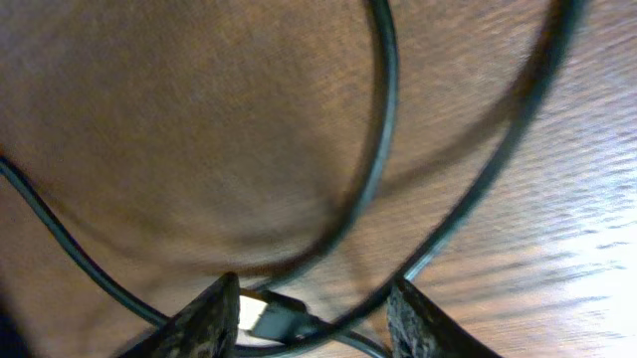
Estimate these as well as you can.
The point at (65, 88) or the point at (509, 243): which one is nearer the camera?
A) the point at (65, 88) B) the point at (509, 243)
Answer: B
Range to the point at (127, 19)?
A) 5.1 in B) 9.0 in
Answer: A
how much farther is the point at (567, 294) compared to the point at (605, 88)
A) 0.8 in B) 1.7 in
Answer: A
